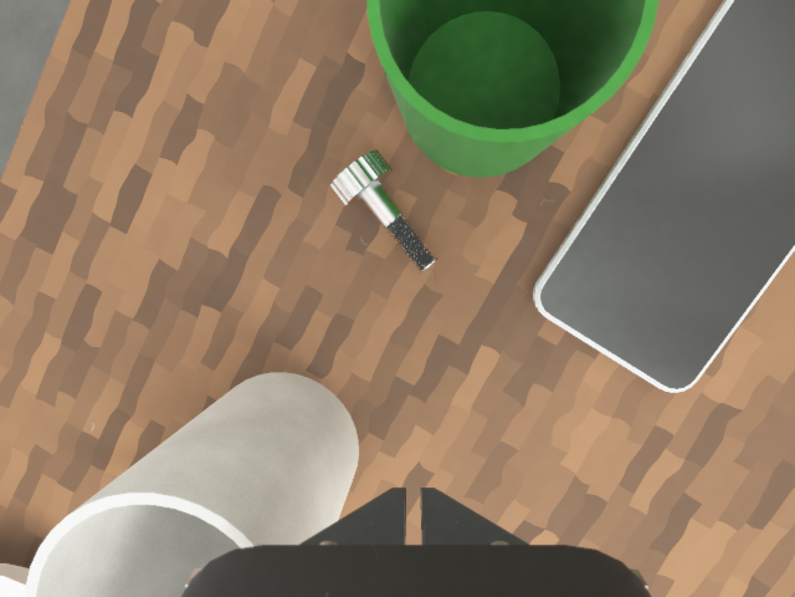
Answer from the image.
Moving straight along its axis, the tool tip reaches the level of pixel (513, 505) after 8.2 centimetres.
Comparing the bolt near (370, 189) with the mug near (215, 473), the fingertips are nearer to the mug.
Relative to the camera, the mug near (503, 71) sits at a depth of 22.1 centimetres.
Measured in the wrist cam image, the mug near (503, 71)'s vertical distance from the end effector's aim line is 13.4 centimetres up.
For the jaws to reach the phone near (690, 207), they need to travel 10.8 centimetres to the right, 8.1 centimetres up and 7.4 centimetres forward.
